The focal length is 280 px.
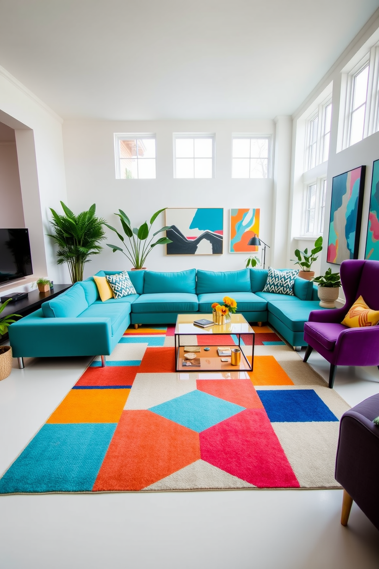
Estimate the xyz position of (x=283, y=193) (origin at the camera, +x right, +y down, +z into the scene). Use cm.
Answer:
(185, -178, 557)

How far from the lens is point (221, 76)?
13.0ft

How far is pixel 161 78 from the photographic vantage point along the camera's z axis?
4.01 m

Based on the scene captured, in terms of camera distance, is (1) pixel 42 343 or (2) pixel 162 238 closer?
(1) pixel 42 343

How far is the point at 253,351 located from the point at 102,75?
413 centimetres

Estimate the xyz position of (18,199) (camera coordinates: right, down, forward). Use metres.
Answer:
(-3.32, -1.64, 5.49)

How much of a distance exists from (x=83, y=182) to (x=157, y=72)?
101 inches

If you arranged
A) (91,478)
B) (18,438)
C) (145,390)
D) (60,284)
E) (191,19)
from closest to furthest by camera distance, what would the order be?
(91,478)
(18,438)
(145,390)
(191,19)
(60,284)

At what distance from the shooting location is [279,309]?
3.48 meters

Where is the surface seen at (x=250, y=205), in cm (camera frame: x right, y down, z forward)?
(124, -161, 576)

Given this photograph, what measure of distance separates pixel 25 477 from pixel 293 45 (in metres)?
4.79

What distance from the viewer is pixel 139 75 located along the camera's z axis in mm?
3900

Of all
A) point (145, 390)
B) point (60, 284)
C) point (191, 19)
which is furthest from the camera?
point (60, 284)

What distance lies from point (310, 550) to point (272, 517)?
0.61 feet

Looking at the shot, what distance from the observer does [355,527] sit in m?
1.31

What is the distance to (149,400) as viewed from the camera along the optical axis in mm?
2285

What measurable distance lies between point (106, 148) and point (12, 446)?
5267mm

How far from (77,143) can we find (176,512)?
19.7ft

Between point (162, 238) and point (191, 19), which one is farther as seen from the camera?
point (162, 238)

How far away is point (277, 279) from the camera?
4273mm

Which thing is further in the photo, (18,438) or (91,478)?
(18,438)

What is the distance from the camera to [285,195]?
5.58 meters

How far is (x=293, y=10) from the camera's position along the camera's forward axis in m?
2.82
